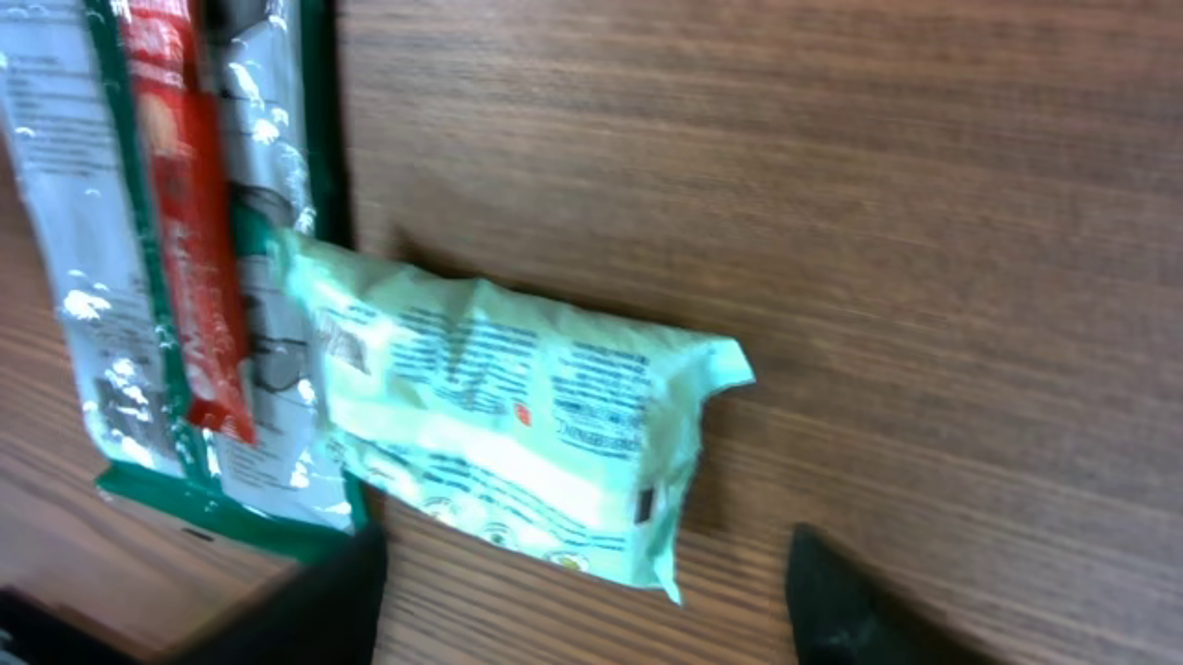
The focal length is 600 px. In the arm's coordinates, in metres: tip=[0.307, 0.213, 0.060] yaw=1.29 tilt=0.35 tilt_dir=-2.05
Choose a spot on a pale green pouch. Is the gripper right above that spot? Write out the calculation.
Pale green pouch: at (514, 399)
Going straight down, the gripper lands at: (651, 424)
Gap right in the image ≈ -0.033 m
Gap up in the image ≈ 0.002 m
Image right, in the arm's axes = (cos(yaw), sin(yaw)) = (cos(1.29), sin(1.29)) = (0.277, 0.961)
Image up, in the arm's axes = (-sin(yaw), cos(yaw)) = (-0.961, 0.277)
Move = gap right * image right + gap up * image up = -0.033 * (0.277, 0.961) + 0.002 * (-0.961, 0.277) = (-0.011, -0.031) m
Goal = tip + move = (0.307, 0.213) + (-0.011, -0.031) = (0.296, 0.182) m
Length of the move = sqrt((-0.011)^2 + (-0.031)^2) = 0.033 m
Lined up (within 0.02 m)? 0.033 >= 0.02, so no
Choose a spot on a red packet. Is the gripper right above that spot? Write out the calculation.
Red packet: at (174, 102)
Going straight down, the gripper lands at: (651, 424)
Gap right in the image ≈ -0.139 m
Gap up in the image ≈ 0.067 m
Image right, in the arm's axes = (cos(yaw), sin(yaw)) = (cos(1.29), sin(1.29)) = (0.277, 0.961)
Image up, in the arm's axes = (-sin(yaw), cos(yaw)) = (-0.961, 0.277)
Move = gap right * image right + gap up * image up = -0.139 * (0.277, 0.961) + 0.067 * (-0.961, 0.277) = (-0.103, -0.115) m
Goal = tip + move = (0.307, 0.213) + (-0.103, -0.115) = (0.204, 0.098) m
Length of the move = sqrt((-0.103)^2 + (-0.115)^2) = 0.154 m
Lined up (within 0.02 m)? 0.154 >= 0.02, so no
